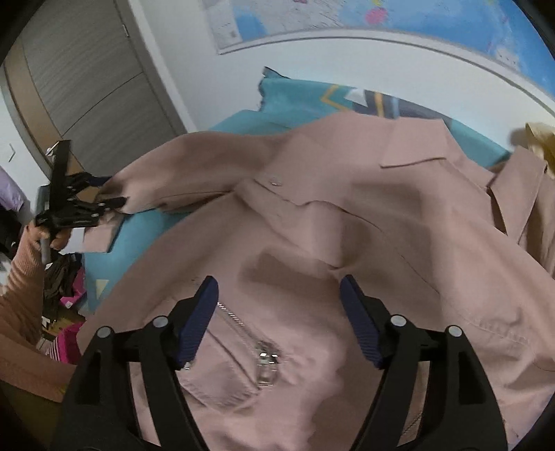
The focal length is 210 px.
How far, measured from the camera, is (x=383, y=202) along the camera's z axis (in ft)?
0.596

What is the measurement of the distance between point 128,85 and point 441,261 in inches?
58.80

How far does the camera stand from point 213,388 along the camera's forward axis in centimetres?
12.5

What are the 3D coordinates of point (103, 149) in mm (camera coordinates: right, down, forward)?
(-1036, -457, 885)

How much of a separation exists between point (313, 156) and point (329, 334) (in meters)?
0.170

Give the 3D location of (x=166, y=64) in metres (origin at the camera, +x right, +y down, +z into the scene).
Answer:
(-0.684, -0.999, 0.886)

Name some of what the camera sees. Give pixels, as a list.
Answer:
- pocket zipper [264,357]

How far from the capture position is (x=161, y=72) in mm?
899

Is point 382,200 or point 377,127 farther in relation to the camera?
point 377,127

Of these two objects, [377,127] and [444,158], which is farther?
[377,127]

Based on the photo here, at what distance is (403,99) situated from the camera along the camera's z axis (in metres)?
0.259

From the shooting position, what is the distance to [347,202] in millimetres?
189

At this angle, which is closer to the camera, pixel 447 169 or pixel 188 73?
pixel 447 169

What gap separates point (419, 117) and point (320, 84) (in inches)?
8.40

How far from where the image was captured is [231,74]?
1.925ft

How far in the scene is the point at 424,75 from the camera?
0.671ft

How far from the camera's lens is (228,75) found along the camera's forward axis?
1.973 ft

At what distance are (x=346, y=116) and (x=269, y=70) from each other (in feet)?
1.161
